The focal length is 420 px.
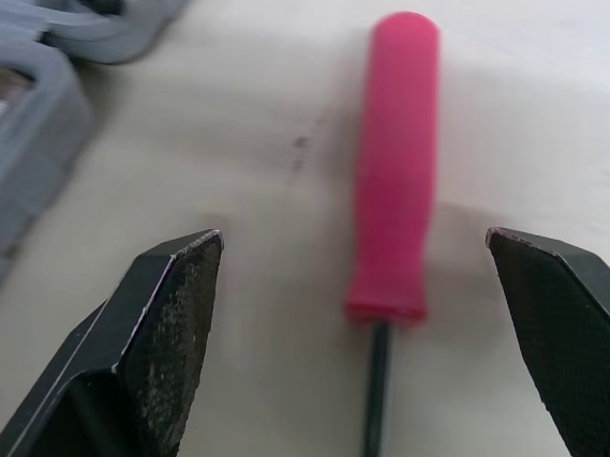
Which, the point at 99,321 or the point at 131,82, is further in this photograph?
the point at 131,82

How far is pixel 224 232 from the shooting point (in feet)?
0.364

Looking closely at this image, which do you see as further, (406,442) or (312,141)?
(312,141)

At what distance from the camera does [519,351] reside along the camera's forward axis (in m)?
0.089

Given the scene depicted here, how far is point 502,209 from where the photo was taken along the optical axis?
11.1cm

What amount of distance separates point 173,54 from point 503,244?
0.380ft

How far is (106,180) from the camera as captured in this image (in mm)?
119

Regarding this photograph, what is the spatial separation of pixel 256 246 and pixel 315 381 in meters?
0.036

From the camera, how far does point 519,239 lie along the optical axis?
8.5 centimetres

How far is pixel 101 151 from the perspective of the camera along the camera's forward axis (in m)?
0.122

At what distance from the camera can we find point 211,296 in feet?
0.311

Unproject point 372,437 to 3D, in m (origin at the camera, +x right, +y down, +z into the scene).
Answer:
(0.014, 0.043, 0.086)

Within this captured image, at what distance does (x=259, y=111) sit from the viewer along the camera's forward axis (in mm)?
127

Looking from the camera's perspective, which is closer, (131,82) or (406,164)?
(406,164)

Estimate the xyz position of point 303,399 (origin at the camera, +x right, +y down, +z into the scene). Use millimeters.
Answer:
(0, 37, 92)

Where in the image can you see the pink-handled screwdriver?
[399, 165]

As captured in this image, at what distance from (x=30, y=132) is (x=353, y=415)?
0.333 ft

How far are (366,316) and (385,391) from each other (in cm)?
1.6
